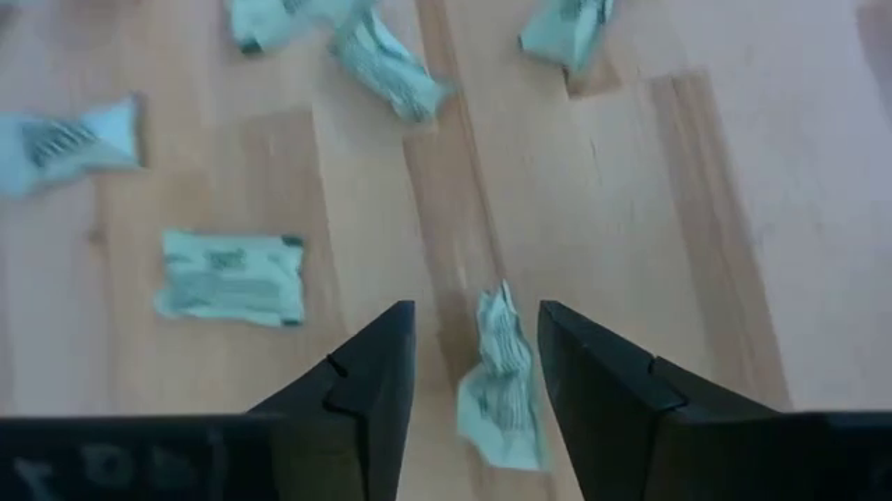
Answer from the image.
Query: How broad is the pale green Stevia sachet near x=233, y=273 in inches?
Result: 1.1 inches.
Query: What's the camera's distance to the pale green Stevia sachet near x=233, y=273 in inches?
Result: 6.1 inches.
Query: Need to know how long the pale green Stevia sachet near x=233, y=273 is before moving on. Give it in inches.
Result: 1.9 inches.
